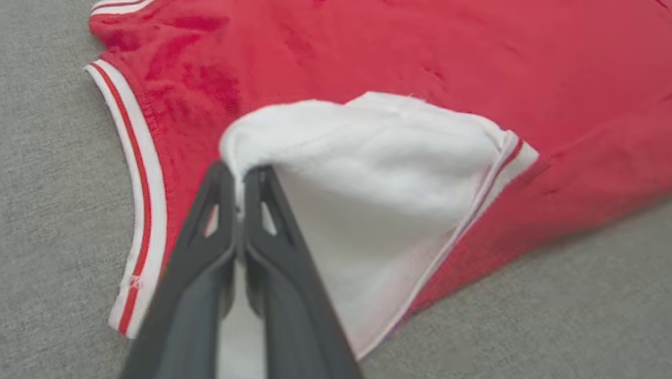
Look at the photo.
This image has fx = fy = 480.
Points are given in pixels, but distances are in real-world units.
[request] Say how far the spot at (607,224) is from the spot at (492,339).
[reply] Roughly 9.8 centimeters
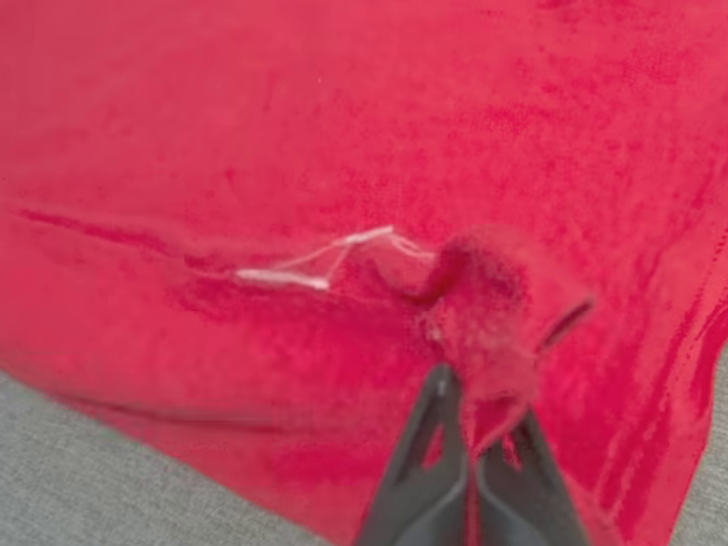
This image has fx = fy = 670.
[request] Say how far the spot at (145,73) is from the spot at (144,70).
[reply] Roughly 0.2 centimeters
